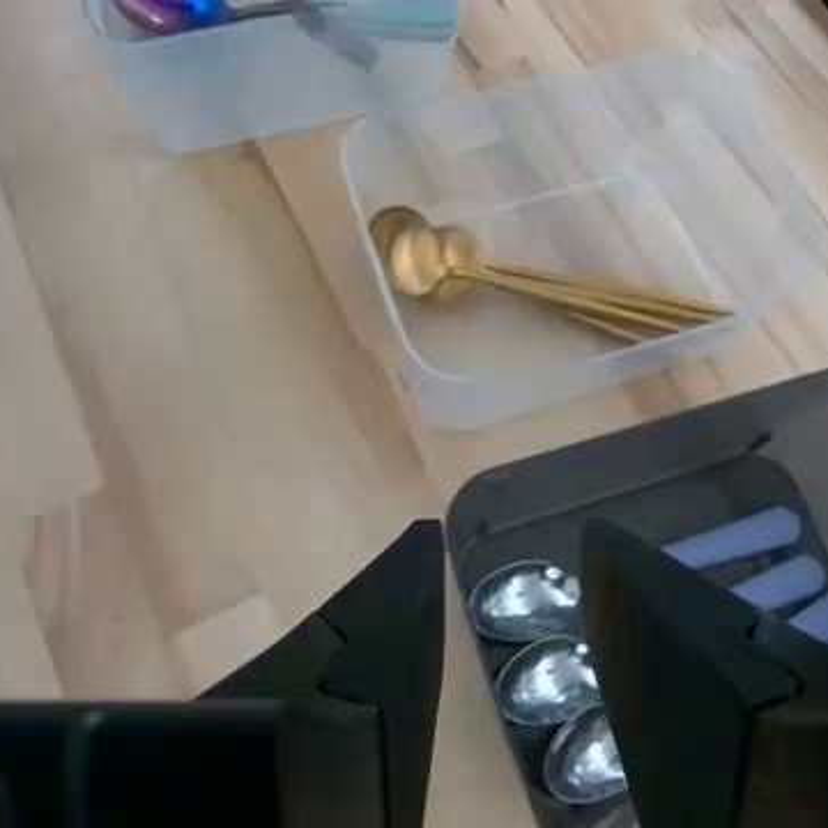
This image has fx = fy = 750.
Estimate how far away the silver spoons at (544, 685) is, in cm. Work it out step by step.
Physical span ≈ 3.4 cm
Edge pixels: (533, 641), (555, 723)
Apparent span = sqrt((555 - 533)^2 + (723 - 641)^2) = 85 px
Distance from the camera = focal length * physical span / apparent span = 750 * 3.4 / 85 = 30.0 cm
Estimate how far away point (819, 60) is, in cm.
49.3
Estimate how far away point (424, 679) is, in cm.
7.5
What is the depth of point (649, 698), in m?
0.080
